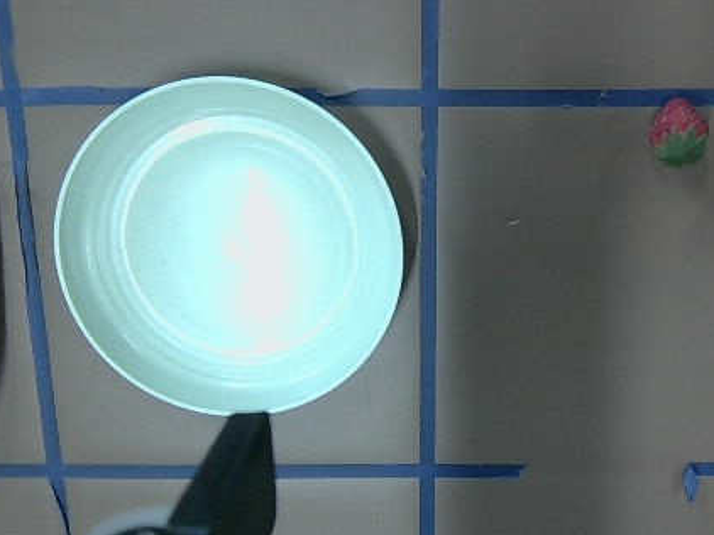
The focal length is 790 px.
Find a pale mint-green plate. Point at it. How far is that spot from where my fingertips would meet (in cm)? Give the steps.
Where the fingertips would meet: pixel (508, 431), depth ≈ 15.9 cm
Pale mint-green plate: pixel (230, 242), depth ≈ 46.1 cm
Forward = object depth - fingertip depth = 46.1 - 15.9 = 30.2 cm
Right of the fingertips ≈ -14.0 cm
Down from the fingertips ≈ -3.6 cm
Distance = √(forward² + right² + down²) = √(30.2² + (-14.0)² + (-3.6)²) = 33.5 cm
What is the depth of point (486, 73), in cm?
44.8
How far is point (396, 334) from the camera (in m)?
0.482
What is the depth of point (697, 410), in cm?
49.8
